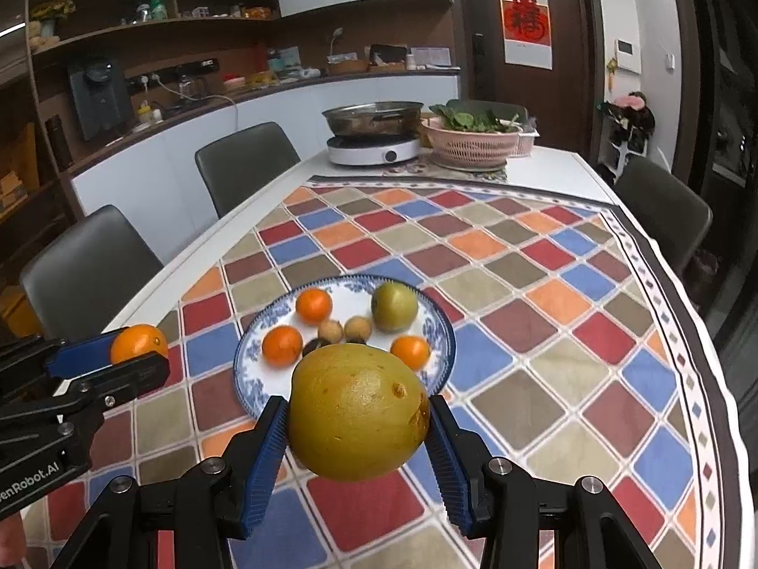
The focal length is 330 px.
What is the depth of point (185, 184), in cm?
104.2
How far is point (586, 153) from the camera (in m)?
1.66
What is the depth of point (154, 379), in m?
0.14
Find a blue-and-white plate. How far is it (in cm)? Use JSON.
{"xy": [257, 381], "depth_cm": 30.0}
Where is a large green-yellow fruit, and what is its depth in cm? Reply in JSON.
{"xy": [357, 408], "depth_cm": 9.9}
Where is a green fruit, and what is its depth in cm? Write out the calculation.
Position in the image: (393, 299)
Edges: (371, 306), (417, 306)
Apparent size = 417 - 371 = 46 px
Physical size ~ 4.5 cm
Depth = focal length * physical size / apparent size = 330 * 4.5 / 46 = 32.3 cm
